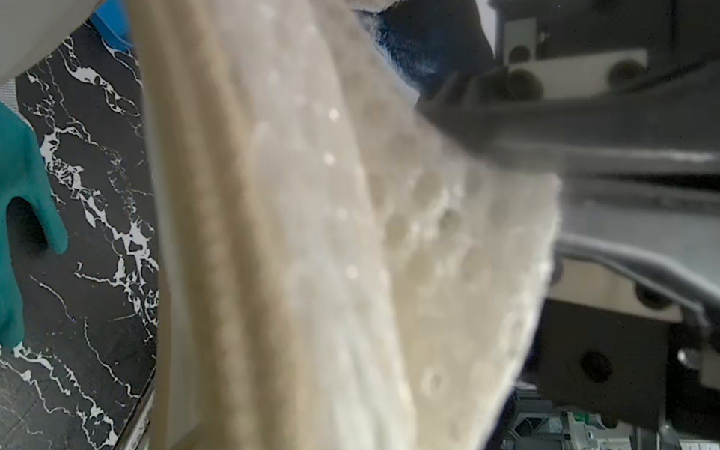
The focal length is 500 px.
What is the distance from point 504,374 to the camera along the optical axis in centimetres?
8.0

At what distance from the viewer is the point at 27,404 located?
36.7cm

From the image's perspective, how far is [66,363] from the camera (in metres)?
0.399

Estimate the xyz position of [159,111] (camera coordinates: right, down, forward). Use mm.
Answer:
(-25, -13, 58)

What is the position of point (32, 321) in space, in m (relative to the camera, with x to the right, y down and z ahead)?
(-0.253, 0.069, 0.375)

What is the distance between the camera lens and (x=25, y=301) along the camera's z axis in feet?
1.219

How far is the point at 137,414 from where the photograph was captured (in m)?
0.459

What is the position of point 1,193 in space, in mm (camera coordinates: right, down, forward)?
(-264, -22, 345)

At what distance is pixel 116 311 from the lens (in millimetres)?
448

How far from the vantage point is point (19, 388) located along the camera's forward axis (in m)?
0.363

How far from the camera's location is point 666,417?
0.137 metres

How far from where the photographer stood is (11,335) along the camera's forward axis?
0.343 metres
